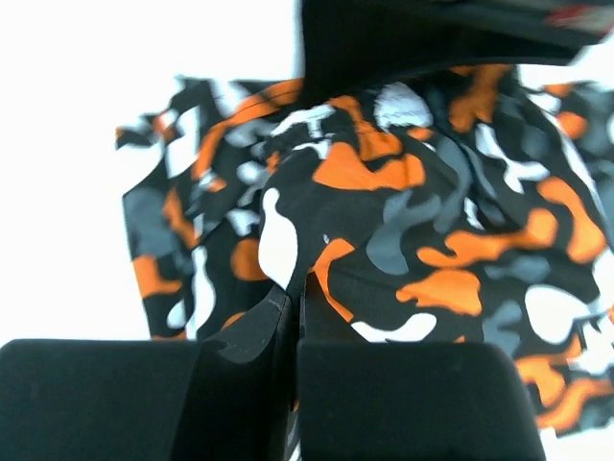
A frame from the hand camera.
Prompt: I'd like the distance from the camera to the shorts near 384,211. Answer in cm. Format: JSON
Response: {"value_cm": 15.1}

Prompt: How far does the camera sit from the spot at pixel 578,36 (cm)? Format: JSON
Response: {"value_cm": 11.0}

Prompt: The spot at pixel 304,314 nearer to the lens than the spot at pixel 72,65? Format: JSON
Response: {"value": true}

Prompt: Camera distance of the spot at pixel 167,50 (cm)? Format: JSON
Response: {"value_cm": 19.4}

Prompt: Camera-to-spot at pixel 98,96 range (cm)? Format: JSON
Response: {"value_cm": 18.8}

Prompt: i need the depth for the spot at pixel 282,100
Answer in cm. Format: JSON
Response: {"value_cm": 18.8}

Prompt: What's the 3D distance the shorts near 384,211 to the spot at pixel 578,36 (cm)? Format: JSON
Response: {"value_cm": 8.2}

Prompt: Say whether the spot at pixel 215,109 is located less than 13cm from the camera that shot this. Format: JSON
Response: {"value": false}

